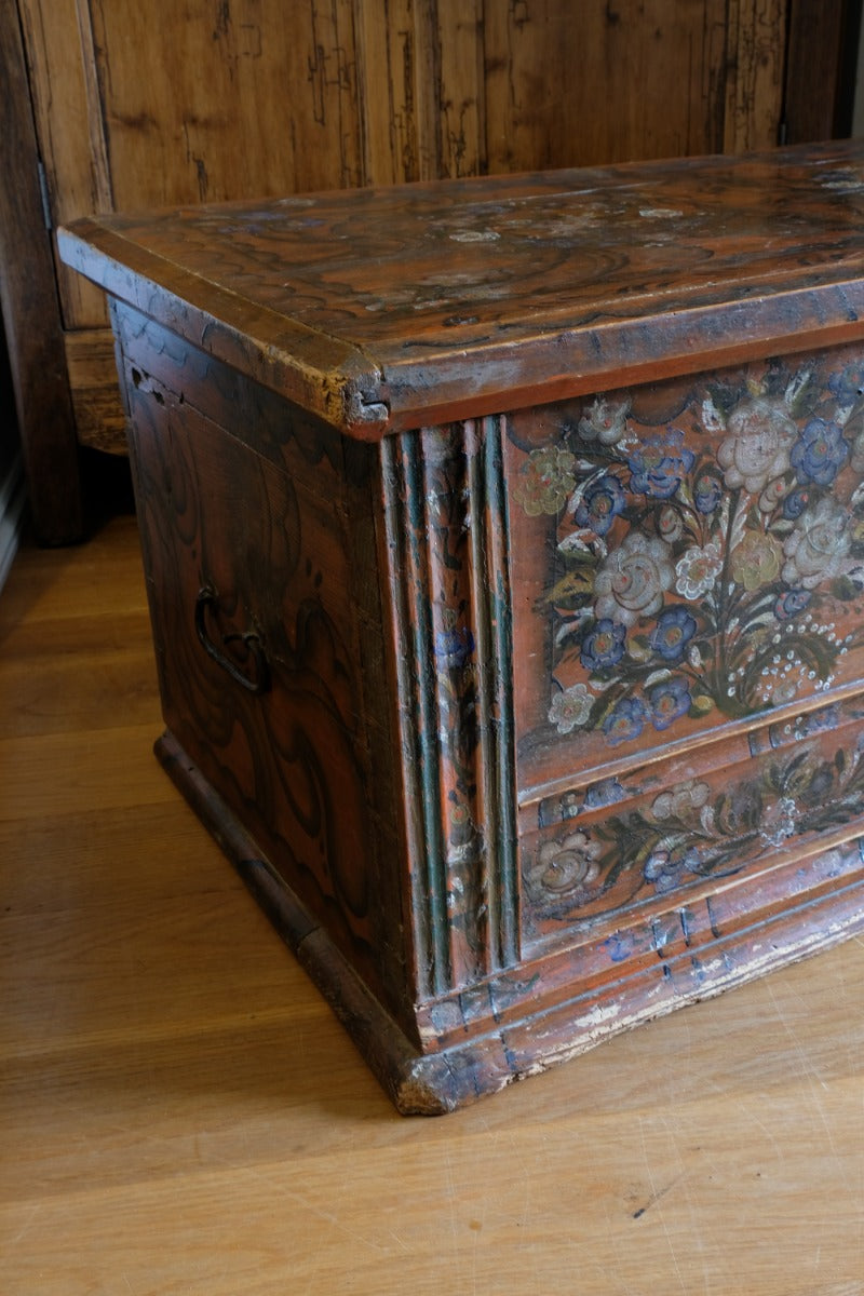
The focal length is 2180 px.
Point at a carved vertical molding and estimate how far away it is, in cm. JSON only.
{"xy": [456, 696], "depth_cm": 149.0}
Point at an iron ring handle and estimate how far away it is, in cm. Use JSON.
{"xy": [229, 639], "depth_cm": 171.8}
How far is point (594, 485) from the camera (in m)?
1.496
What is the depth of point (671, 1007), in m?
1.662
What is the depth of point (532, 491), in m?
1.471
